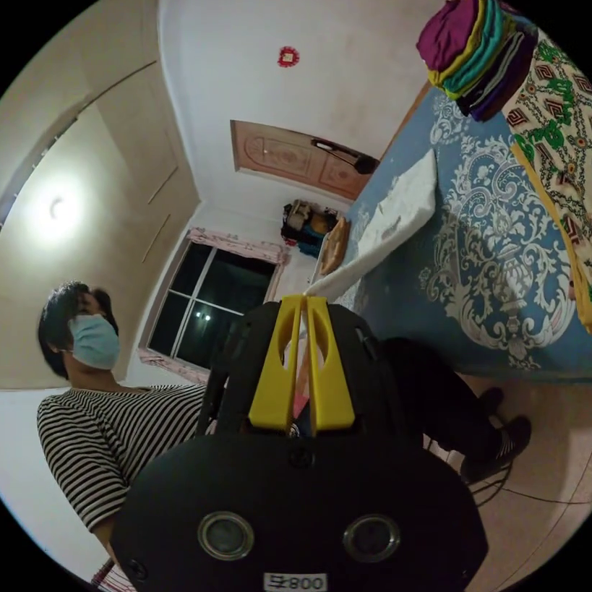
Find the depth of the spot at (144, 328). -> About 452.4 centimeters.
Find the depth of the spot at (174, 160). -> About 376.2 centimeters.
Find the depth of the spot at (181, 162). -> About 402.4 centimeters.
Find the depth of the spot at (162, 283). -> About 488.1 centimeters.
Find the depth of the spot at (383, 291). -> About 85.8 centimeters.
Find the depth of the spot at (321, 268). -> About 225.6 centimeters.
